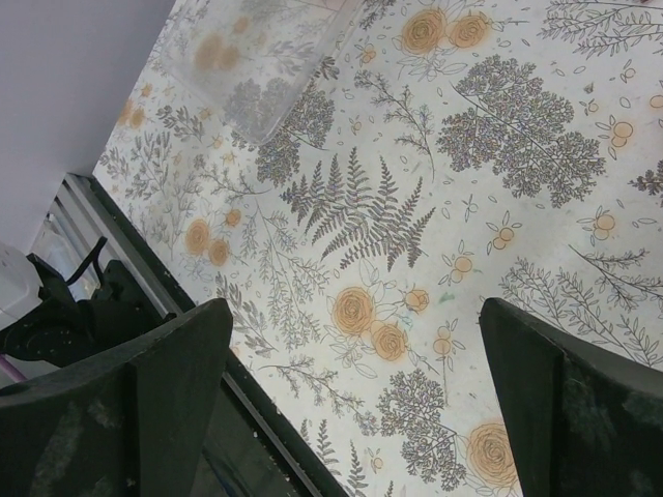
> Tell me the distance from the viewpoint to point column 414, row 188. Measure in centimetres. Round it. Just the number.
35
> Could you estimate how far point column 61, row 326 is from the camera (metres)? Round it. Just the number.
0.42
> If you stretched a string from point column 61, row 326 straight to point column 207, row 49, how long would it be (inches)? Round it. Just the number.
13
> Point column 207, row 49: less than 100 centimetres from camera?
yep
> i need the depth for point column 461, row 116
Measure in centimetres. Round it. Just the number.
34
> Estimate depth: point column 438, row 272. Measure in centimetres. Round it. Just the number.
33
